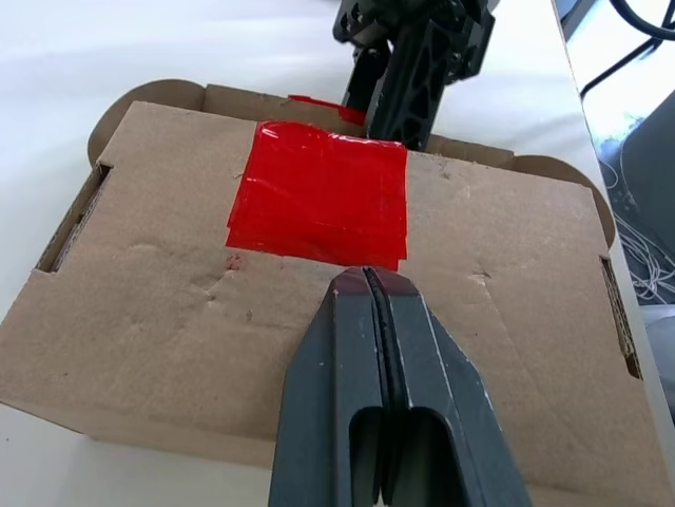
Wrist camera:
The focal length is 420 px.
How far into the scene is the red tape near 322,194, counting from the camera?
12 centimeters
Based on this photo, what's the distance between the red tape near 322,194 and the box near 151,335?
6 centimeters
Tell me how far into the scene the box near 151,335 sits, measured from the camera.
9 centimeters
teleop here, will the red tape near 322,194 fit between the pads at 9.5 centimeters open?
yep
